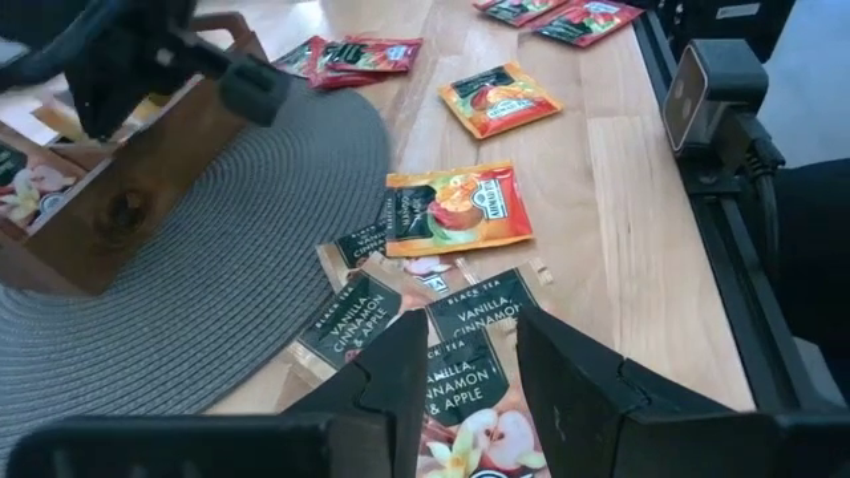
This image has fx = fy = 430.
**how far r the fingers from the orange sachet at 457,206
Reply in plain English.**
Straight-line range from the fingertips to the orange sachet at 457,206: 0.132 m.

